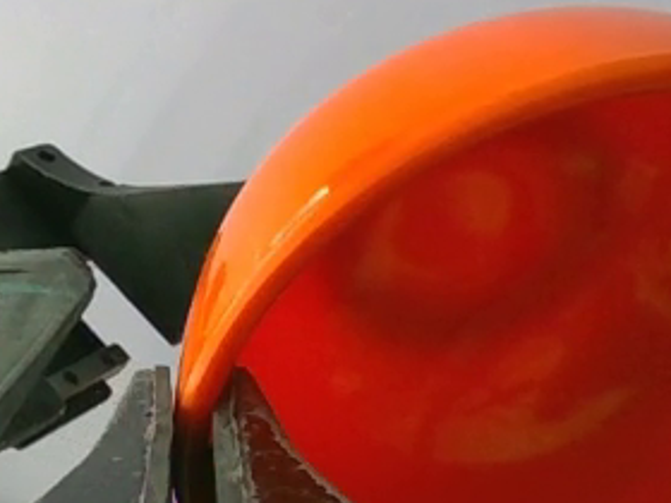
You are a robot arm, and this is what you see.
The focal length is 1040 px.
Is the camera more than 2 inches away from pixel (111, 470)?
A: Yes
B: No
A
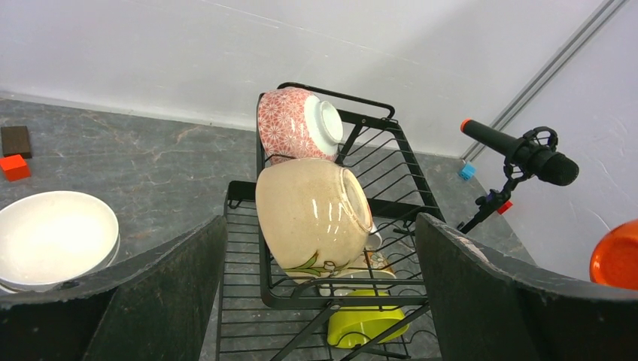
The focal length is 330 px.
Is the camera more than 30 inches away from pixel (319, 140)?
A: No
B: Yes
A
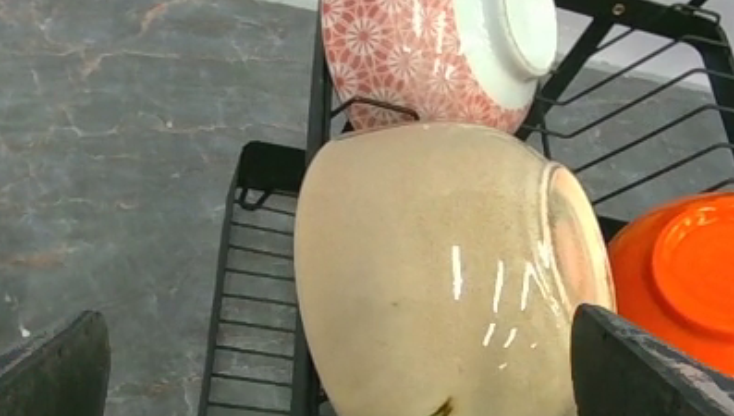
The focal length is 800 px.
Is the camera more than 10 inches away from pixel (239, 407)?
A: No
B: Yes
B
